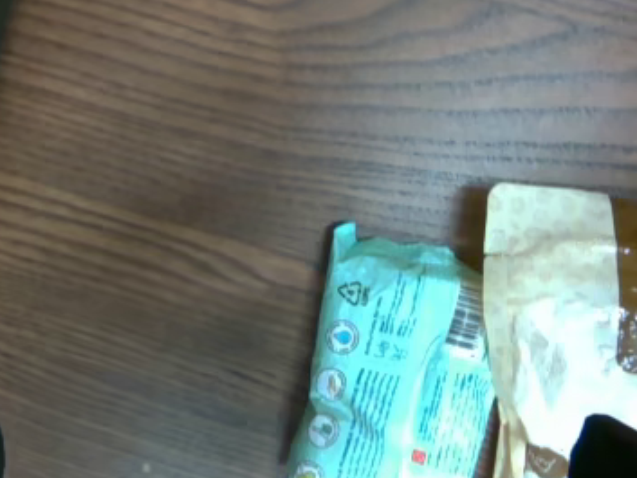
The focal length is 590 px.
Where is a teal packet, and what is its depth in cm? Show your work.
Position in the image: (390, 435)
Endpoints: (312, 379), (488, 414)
Size in pixels = sqrt((488 - 312)**2 + (414 - 379)**2) = 179 px
Real size ~ 7.0 cm
Depth = focal length * real size / size in pixels = 590 * 7.0 / 179 = 23.1 cm
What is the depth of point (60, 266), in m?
0.258
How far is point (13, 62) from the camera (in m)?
0.252
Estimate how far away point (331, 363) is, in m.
0.228
